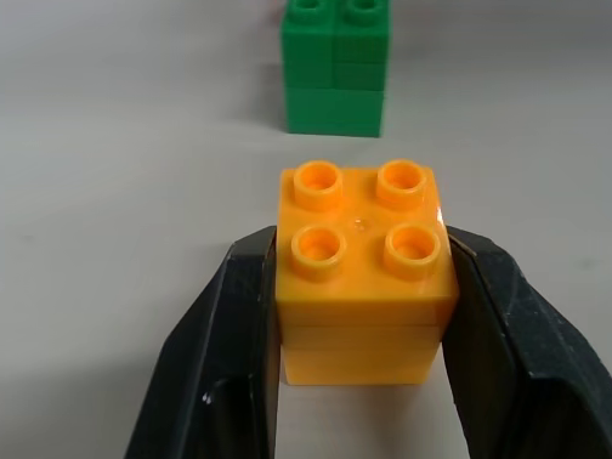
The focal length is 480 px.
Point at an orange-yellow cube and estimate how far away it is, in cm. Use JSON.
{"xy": [363, 270], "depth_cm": 8.1}
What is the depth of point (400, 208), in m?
0.089
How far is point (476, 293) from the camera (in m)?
0.074
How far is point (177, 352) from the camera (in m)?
0.066
